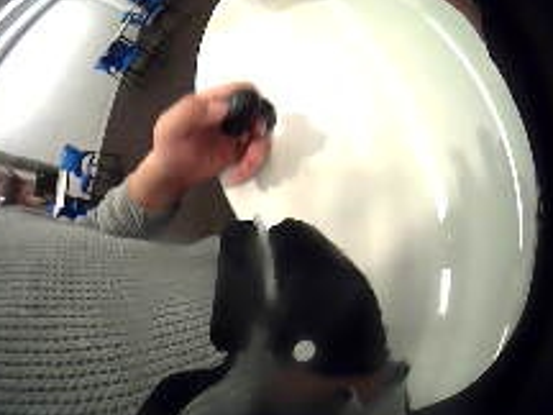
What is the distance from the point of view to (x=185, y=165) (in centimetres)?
19.2

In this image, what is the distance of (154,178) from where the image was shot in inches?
7.55

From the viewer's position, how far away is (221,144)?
0.201m

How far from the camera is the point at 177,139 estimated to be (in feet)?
0.561

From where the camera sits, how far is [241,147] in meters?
0.211

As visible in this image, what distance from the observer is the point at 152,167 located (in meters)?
0.186

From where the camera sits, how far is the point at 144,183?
195mm

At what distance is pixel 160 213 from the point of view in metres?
0.227
